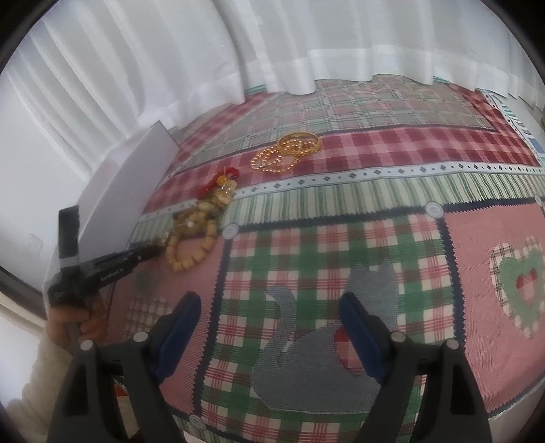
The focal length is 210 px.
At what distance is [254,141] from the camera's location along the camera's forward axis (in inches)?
13.91

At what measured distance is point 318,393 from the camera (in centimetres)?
13.5

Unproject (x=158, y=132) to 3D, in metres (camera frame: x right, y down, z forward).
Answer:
(-0.250, -0.233, 0.385)

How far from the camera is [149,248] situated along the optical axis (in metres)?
0.268

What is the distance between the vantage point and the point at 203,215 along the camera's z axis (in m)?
0.280

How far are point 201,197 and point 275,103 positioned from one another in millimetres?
294

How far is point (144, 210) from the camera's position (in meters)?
0.378

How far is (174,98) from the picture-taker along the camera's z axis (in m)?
0.468

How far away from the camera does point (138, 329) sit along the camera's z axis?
23.5cm

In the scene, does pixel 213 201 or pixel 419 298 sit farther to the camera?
pixel 213 201

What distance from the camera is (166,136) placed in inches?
16.11

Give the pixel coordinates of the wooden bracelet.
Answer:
(191, 245)

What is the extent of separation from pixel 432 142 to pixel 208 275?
36.4 centimetres

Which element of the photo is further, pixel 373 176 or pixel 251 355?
pixel 373 176

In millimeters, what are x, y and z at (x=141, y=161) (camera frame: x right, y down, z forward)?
(-266, -155, 360)

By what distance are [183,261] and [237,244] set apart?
0.074 meters

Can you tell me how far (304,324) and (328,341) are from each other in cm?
2.7

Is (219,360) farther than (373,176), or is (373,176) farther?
(373,176)

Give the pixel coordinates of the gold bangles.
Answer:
(290, 150)

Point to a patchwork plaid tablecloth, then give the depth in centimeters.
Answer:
(375,239), 19.0 centimeters
